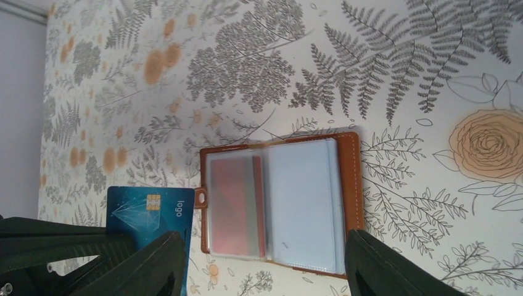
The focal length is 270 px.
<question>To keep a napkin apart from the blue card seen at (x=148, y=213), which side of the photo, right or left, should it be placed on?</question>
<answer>right</answer>
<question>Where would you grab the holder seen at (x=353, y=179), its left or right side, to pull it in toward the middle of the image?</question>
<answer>left</answer>
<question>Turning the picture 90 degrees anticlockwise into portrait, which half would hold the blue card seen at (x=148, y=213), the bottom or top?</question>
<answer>bottom</answer>
